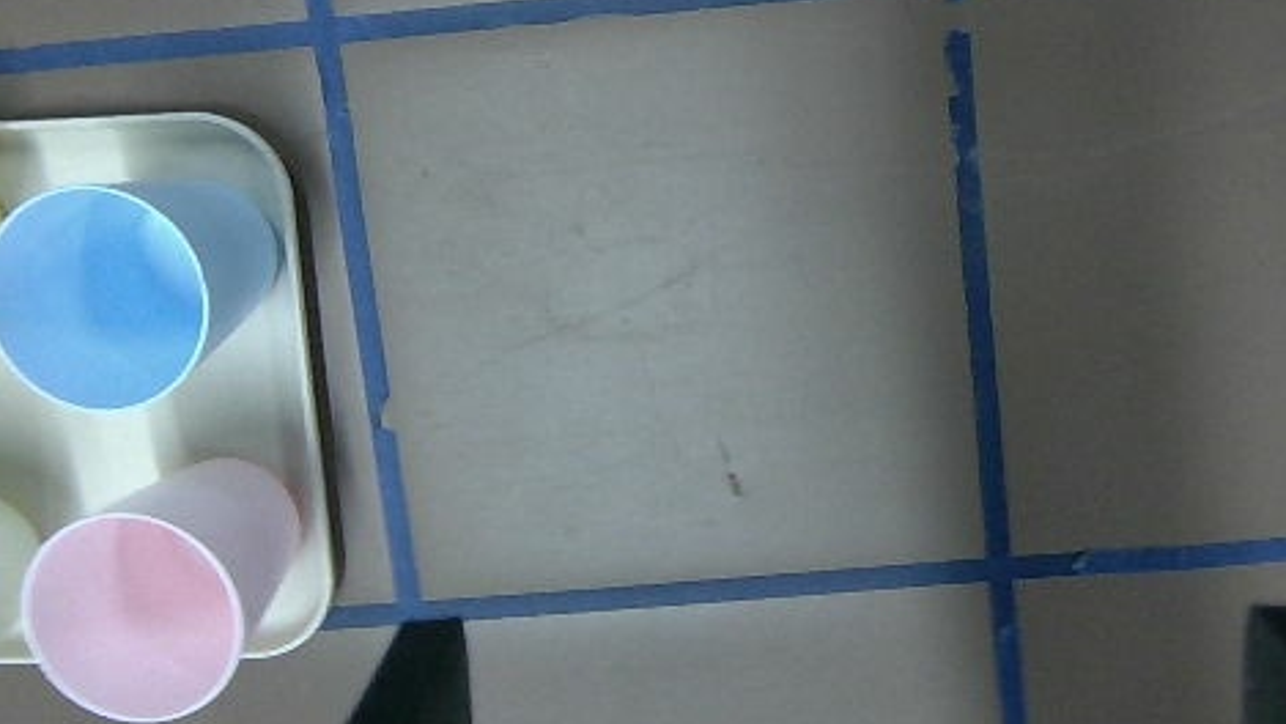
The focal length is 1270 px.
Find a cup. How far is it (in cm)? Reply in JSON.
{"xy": [149, 596], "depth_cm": 45.2}
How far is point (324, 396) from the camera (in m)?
0.496
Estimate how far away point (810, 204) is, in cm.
48.3
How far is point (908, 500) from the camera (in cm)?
50.5
